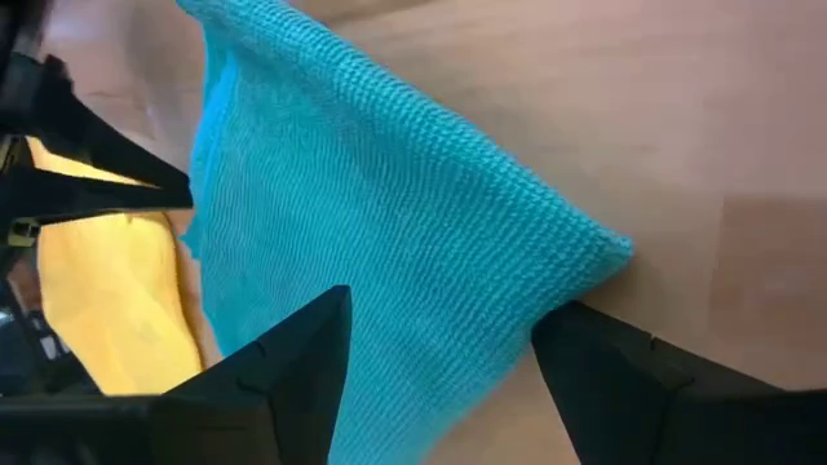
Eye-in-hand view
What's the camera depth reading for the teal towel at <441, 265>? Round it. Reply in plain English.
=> Approximately 11 cm.
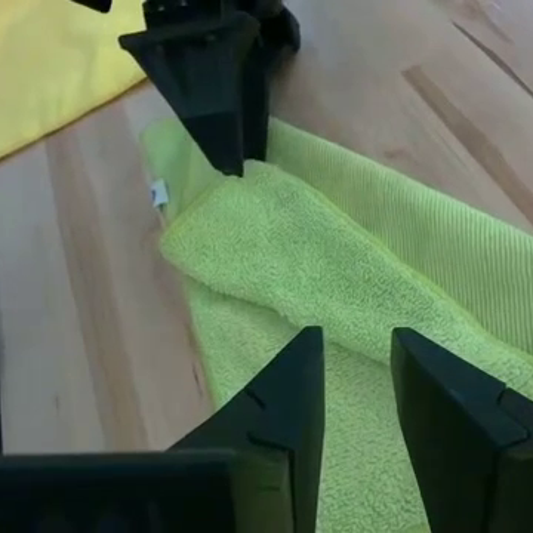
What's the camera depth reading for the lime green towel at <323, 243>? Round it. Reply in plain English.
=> Approximately 26 cm.
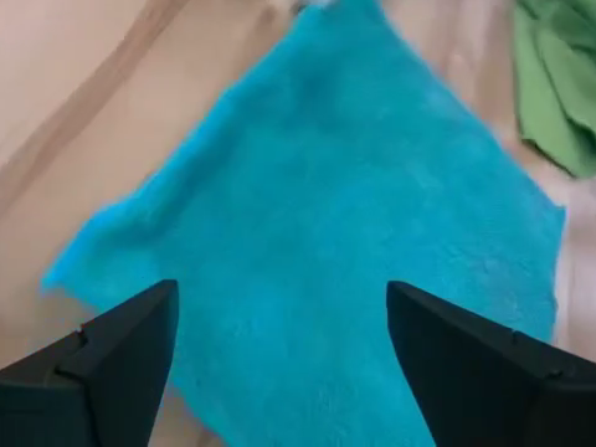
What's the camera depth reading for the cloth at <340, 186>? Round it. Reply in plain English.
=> Approximately 23 cm.
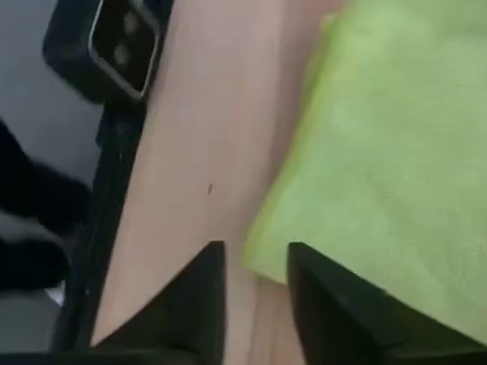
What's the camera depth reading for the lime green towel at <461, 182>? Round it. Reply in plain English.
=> Approximately 17 cm.
